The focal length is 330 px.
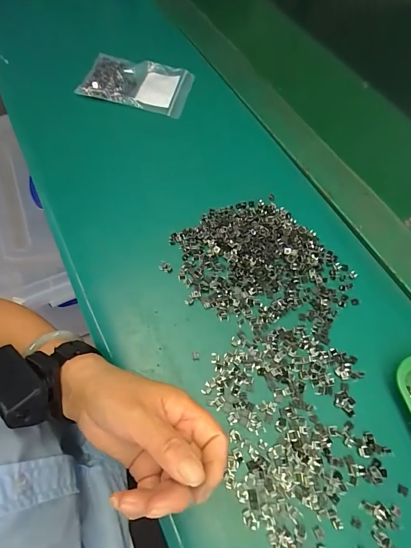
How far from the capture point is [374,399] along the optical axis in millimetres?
289

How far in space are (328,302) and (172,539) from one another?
24.2 centimetres

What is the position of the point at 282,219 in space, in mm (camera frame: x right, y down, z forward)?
(87, -61, 367)

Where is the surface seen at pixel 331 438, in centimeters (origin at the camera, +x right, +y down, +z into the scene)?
(10.6, 13.8, 27.4)

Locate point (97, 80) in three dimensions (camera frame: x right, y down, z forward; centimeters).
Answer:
(-15.2, -27.1, 45.9)

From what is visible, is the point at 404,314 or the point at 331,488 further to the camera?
the point at 404,314

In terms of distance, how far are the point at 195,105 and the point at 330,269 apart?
37.8 centimetres

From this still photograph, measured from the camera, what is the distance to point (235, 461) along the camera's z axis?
0.865 ft

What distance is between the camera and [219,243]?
354mm

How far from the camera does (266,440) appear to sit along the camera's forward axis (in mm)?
273

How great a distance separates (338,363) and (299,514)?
0.410 feet

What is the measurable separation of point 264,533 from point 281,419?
81mm

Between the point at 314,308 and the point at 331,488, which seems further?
the point at 314,308

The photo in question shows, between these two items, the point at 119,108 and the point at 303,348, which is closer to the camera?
the point at 303,348

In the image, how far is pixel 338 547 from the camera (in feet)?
0.795

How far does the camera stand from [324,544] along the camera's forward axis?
0.795 feet

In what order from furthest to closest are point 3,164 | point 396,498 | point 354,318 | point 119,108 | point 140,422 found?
point 3,164, point 119,108, point 354,318, point 396,498, point 140,422

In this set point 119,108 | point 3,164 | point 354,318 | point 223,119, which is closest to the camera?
point 354,318

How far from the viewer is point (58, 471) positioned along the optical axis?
0.266 metres

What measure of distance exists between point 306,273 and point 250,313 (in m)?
0.075

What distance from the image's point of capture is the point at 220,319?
0.322 meters

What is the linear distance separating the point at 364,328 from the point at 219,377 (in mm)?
150

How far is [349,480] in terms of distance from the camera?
26.2 centimetres
